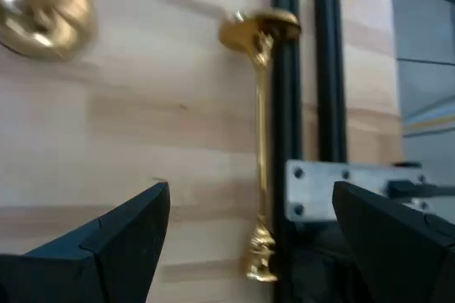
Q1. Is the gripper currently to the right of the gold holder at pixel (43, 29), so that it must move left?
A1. Yes.

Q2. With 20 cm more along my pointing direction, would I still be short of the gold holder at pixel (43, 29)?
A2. No.

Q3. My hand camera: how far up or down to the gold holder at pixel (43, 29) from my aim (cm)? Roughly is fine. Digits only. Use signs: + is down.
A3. -7

